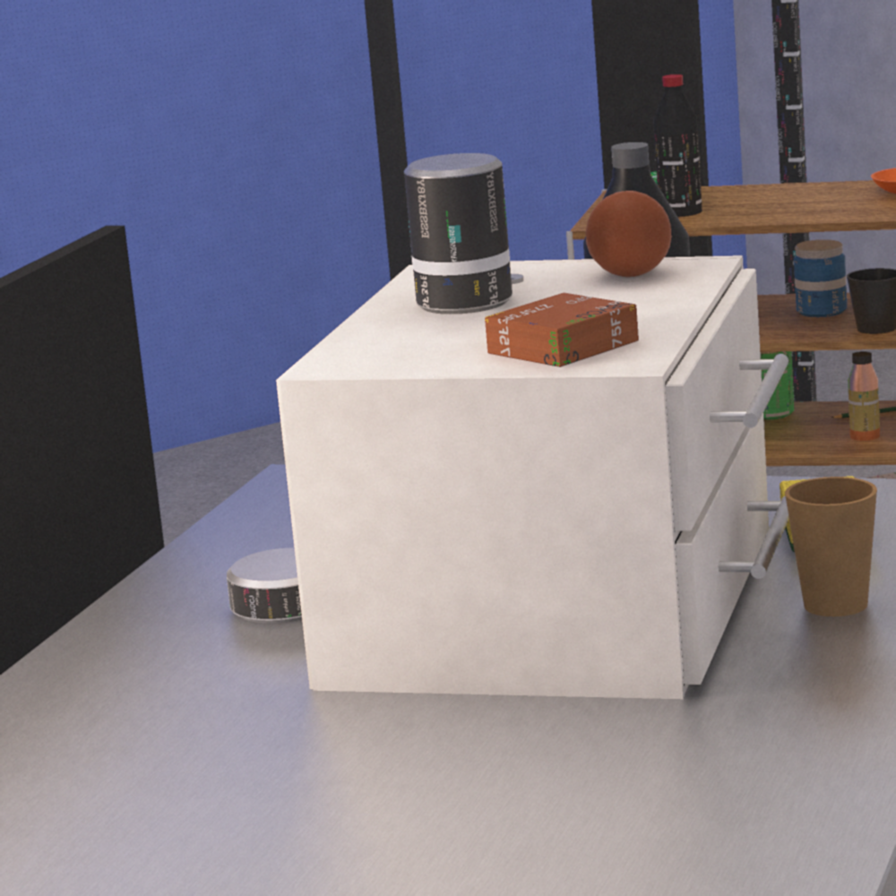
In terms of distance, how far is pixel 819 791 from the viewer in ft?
5.362

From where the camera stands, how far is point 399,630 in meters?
1.838

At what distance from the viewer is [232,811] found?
5.516 feet

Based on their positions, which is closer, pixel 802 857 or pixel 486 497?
pixel 802 857

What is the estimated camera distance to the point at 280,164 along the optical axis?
5.563 metres

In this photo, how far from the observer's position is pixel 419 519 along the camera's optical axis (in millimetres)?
1807

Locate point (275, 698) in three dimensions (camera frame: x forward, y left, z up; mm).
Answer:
(1862, 124, -181)

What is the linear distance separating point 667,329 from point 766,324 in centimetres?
213.8

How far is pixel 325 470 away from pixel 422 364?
10.1cm

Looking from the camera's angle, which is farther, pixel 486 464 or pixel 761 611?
pixel 761 611

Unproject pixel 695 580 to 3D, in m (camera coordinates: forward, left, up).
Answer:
(1.782, -0.171, -0.091)

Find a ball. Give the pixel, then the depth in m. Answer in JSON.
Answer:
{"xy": [628, 234], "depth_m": 1.975}

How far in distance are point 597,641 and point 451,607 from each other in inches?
4.19

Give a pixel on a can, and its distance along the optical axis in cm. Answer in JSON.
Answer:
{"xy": [265, 587], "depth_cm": 199.9}

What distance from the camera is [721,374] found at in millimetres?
1886

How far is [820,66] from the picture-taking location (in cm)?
588.3

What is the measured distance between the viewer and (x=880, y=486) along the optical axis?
2.207 metres

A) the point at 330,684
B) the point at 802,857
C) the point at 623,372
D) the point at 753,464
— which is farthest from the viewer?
the point at 753,464

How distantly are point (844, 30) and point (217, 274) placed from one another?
4.966 feet
